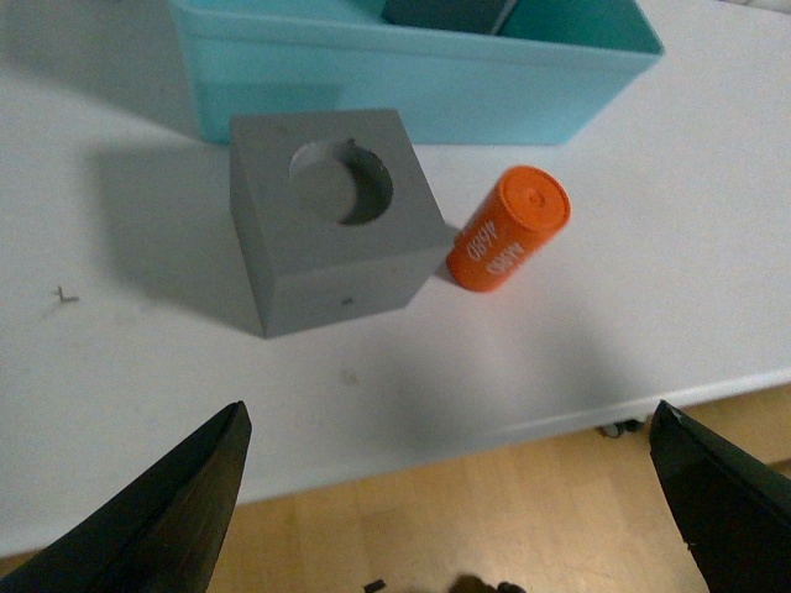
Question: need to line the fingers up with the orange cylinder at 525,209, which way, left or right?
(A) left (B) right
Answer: B

